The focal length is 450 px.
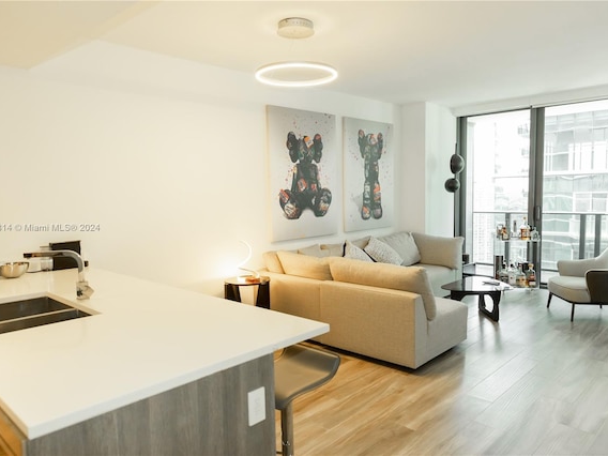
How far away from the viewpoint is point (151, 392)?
1228mm

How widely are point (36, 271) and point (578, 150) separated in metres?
6.30

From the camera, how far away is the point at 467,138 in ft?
23.1

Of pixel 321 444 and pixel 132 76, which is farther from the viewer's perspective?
pixel 132 76

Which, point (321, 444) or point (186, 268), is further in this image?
point (186, 268)

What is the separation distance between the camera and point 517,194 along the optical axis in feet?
21.6

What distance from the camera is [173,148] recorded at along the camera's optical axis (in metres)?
3.86

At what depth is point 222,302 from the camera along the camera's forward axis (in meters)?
2.14

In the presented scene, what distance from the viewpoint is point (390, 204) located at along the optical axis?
6.37 m

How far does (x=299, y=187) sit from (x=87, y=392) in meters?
3.92

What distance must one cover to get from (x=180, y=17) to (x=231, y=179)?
5.30 ft

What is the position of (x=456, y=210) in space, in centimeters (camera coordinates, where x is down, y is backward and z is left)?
(-28, -715, -242)

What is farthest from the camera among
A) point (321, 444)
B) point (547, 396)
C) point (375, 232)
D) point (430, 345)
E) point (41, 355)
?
point (375, 232)

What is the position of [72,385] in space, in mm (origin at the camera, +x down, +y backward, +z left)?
(428, -1224, 628)

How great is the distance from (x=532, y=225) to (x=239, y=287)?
4377 millimetres

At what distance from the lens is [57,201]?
3207 mm

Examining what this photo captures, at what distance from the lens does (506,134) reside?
261 inches

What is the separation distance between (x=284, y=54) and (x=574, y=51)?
258 centimetres

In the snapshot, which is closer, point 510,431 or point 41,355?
point 41,355

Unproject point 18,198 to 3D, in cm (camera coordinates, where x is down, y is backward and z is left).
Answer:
(-20, -304, 192)

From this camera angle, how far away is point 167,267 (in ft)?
12.6

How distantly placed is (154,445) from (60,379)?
0.33 m

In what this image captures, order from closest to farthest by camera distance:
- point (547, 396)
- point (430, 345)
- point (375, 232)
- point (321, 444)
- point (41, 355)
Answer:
point (41, 355) → point (321, 444) → point (547, 396) → point (430, 345) → point (375, 232)
